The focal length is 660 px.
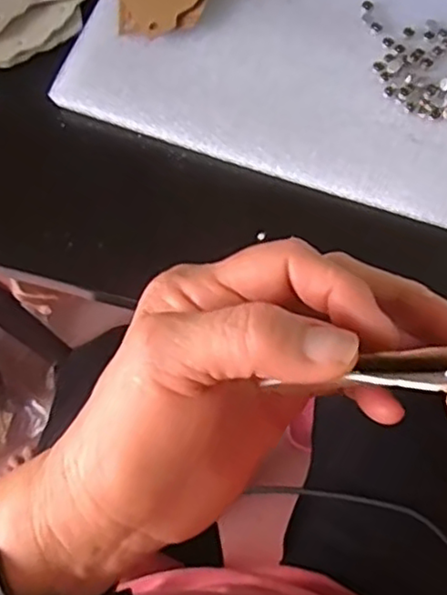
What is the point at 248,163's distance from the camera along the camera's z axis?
321 mm

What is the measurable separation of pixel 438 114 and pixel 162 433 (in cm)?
21.2

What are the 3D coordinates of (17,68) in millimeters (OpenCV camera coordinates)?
(-107, -120, 351)

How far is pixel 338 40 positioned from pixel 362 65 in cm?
2.0

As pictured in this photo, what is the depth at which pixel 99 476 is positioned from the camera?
0.217 meters

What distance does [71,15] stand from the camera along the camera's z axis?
1.161 feet

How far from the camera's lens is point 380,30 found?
0.334m

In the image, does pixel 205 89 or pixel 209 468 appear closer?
pixel 209 468

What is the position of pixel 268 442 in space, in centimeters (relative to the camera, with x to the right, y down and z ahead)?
(1.8, 5.6, 25.6)

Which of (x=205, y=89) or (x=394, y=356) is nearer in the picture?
(x=394, y=356)

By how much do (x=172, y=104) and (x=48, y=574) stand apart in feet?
0.717

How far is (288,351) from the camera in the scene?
196 millimetres

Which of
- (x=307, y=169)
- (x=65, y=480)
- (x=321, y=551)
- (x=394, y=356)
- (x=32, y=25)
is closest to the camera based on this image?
(x=394, y=356)

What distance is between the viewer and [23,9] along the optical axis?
0.351 metres

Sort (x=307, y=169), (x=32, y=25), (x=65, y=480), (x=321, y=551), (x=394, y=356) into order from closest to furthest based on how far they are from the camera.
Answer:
(x=394, y=356), (x=65, y=480), (x=307, y=169), (x=32, y=25), (x=321, y=551)

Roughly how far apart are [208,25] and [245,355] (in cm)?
21.5

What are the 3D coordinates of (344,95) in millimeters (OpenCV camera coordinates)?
(61, -101, 324)

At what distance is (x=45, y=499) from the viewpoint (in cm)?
23.0

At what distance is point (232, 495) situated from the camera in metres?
0.247

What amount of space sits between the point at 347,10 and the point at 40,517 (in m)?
0.281

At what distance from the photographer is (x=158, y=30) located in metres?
0.340

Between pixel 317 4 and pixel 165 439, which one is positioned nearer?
pixel 165 439
